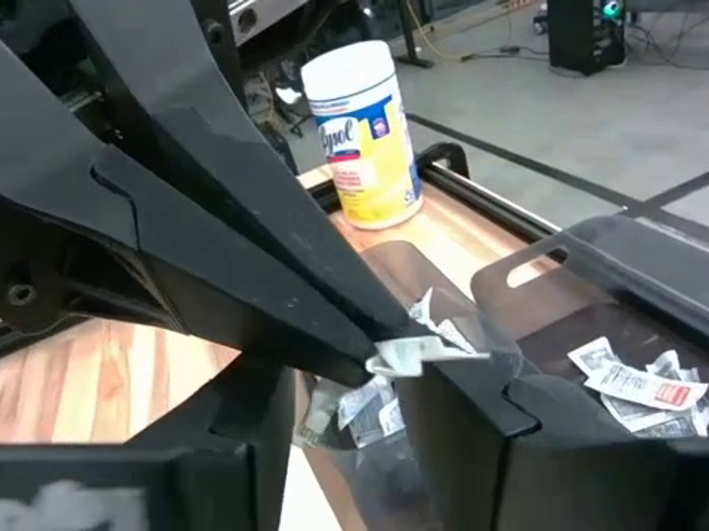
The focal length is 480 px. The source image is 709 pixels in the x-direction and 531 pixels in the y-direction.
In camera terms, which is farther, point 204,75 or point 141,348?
point 141,348

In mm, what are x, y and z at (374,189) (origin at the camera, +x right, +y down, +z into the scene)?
(23, -94, 599)

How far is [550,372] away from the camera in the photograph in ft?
1.259

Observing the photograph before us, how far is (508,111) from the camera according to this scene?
3178 mm

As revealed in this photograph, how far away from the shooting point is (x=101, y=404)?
1.602ft

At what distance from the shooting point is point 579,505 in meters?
0.051

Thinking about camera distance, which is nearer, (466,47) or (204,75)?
(204,75)

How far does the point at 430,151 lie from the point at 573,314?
0.357 meters

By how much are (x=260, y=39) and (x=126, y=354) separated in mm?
516

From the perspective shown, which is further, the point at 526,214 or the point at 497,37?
the point at 497,37

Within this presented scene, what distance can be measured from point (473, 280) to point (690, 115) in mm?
2746

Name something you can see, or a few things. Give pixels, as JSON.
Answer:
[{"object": "clear bin", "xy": [579, 280]}]

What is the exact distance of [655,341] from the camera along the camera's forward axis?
381 millimetres

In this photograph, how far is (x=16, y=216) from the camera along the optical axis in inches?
3.09

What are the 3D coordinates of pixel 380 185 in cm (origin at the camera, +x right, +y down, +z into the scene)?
(3.0, -9.9, 59.6)

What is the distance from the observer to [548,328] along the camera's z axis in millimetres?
421

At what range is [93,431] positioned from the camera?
0.458m

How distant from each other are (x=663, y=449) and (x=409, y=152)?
592 millimetres
